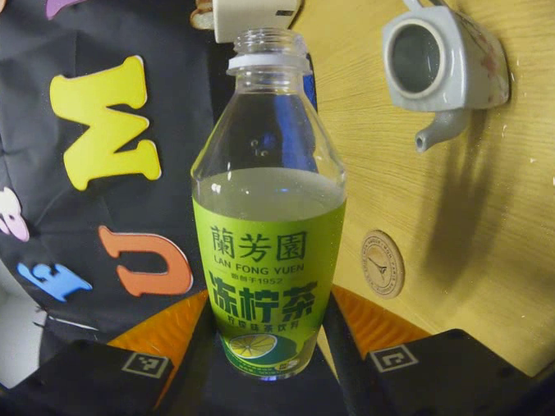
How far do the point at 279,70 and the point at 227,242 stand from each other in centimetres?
7.0

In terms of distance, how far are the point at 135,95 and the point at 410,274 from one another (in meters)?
0.705

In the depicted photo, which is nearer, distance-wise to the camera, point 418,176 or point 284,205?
point 284,205

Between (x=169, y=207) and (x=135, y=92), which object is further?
(x=169, y=207)

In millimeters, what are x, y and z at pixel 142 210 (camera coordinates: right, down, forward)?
(-380, 16, 673)

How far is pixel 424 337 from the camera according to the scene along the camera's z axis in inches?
2.92

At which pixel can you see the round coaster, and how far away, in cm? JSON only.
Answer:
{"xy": [382, 263], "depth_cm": 27.0}

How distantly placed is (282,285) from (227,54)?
65.4 centimetres

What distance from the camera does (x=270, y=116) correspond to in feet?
0.267

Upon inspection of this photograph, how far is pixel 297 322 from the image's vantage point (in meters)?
0.103

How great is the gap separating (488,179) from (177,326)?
18.9cm

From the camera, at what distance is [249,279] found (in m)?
0.089

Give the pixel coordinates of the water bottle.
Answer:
[268, 208]

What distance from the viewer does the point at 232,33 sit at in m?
0.377

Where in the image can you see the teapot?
[447,69]

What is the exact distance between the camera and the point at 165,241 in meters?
0.726

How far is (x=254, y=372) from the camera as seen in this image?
0.120 m

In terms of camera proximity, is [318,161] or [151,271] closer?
[318,161]

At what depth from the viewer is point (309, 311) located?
0.343ft

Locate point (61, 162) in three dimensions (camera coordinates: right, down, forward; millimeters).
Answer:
(-647, -136, 578)
